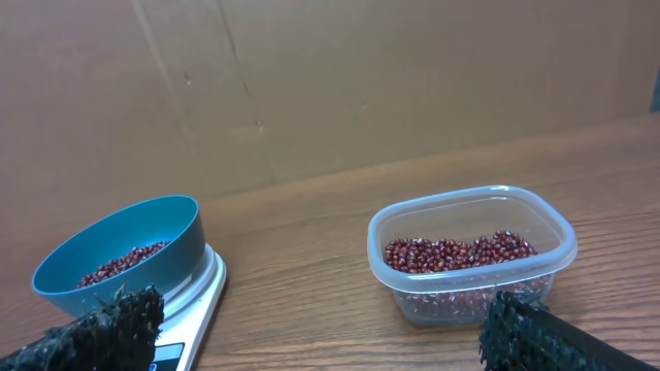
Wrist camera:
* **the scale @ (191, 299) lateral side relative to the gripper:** Left
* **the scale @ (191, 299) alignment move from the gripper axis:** Left: 14.5 cm; down: 18.5 cm
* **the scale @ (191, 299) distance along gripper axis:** 19.6 cm
